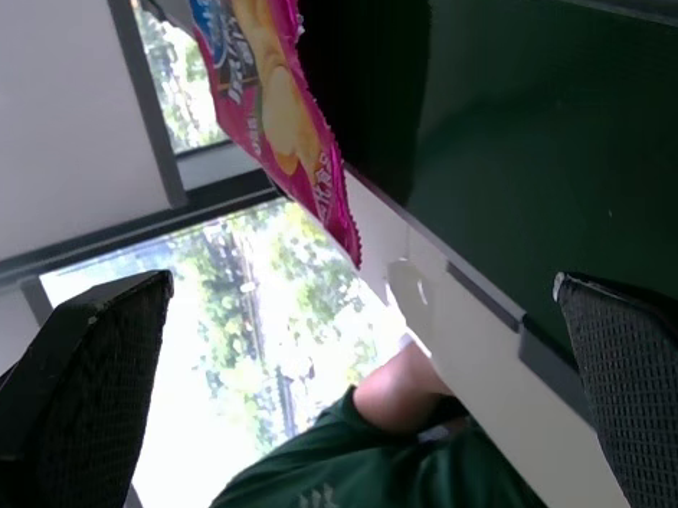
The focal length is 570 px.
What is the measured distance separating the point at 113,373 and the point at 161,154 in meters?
0.81

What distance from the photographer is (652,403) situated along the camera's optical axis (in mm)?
76

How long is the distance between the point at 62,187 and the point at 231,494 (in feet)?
1.63

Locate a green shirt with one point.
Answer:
[399, 502]

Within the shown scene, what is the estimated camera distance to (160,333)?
0.09 m

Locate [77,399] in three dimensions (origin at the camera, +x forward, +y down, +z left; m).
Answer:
(0.065, 0.017, 0.030)

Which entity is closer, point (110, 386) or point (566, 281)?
point (110, 386)

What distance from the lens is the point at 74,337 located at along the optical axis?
6.7 cm

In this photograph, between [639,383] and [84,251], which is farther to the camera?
[84,251]

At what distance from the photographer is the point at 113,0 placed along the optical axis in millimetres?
737

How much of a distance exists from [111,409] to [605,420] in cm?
7.4

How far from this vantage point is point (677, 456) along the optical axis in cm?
7.2

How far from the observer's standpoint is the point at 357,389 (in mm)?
825

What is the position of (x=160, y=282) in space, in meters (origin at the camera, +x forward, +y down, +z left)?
(0.092, 0.005, 0.029)

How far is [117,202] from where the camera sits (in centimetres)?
83.2

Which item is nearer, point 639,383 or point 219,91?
point 639,383

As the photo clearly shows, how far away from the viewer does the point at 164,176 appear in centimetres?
84.3

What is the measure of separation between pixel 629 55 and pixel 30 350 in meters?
0.10
